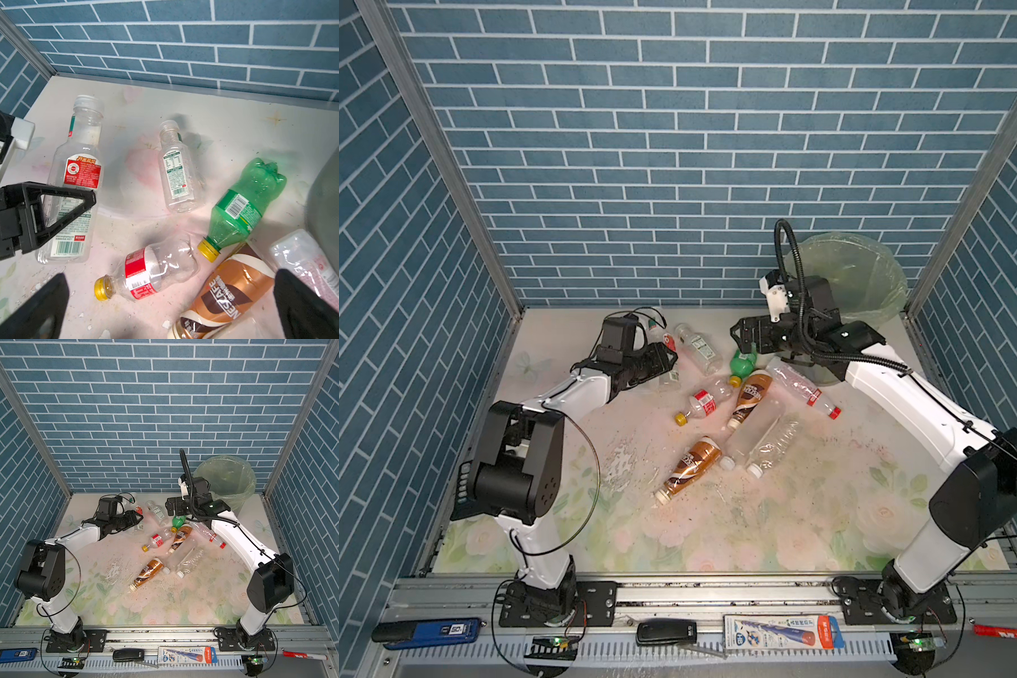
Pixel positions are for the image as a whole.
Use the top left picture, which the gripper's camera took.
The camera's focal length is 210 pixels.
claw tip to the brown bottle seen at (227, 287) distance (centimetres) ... 20.3
